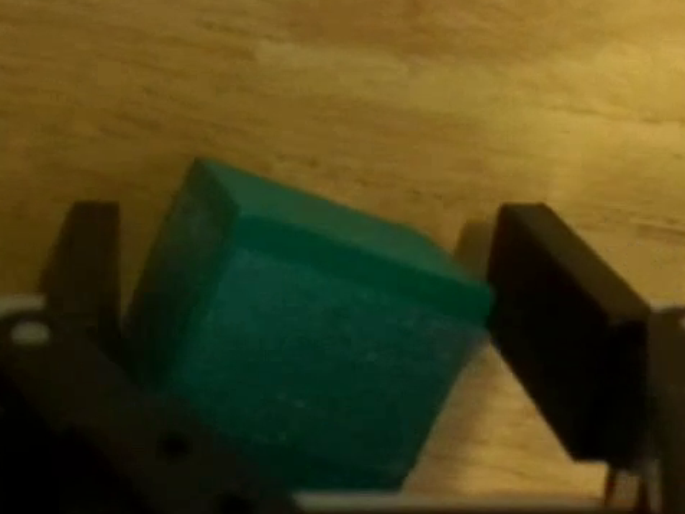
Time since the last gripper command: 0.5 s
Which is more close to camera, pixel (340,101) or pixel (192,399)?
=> Pixel (192,399).
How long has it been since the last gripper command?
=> 0.5 s
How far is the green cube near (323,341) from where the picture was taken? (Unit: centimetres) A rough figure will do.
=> 14cm.
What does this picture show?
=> A green block sits between the two dark fingers of a gripper, above a light brown surface with a wood grain.
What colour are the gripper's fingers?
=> Black
